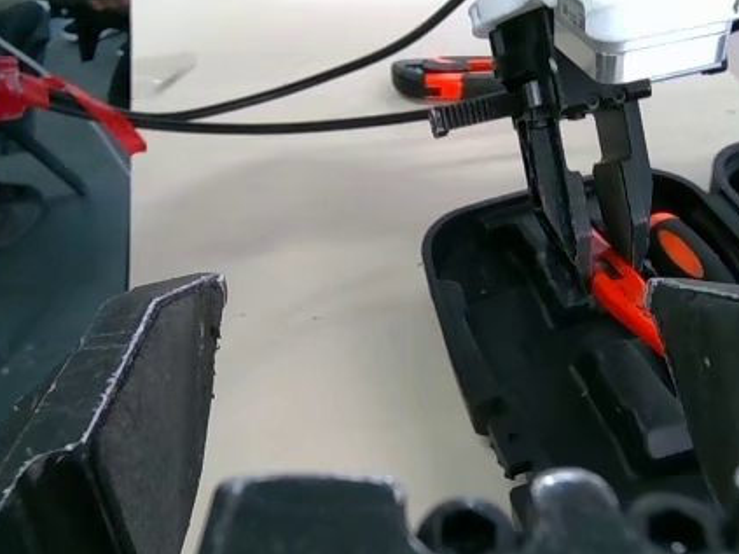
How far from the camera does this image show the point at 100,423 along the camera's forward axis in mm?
60

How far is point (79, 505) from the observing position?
61 millimetres

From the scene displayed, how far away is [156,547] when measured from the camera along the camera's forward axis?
2.82 inches

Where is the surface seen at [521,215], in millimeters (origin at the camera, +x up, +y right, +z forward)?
(28, 70, 317)

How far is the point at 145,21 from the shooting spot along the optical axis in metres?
0.560

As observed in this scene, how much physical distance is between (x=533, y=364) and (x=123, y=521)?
0.229 m

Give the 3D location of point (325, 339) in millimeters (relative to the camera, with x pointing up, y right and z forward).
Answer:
(-28, -19, 307)

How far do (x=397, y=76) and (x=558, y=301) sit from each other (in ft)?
0.716

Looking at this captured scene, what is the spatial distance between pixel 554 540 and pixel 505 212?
0.280 m

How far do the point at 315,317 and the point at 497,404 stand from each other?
10.4cm

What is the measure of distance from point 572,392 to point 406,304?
87mm

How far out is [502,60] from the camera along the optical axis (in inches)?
10.70

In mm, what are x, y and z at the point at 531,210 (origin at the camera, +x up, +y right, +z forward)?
(31, 76, 319)

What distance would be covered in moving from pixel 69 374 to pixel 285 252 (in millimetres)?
285

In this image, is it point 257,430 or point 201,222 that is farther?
point 201,222

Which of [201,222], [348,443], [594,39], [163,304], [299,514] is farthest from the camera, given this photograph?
[201,222]

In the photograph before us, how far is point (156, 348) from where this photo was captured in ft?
0.241

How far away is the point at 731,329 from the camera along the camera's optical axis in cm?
7.9

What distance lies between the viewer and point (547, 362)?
27.5cm

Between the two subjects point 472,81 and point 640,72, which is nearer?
point 640,72

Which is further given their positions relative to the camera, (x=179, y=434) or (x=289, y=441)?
(x=289, y=441)

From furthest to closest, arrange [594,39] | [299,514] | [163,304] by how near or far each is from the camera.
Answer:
[594,39] → [163,304] → [299,514]

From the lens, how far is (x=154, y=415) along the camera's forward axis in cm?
7.2
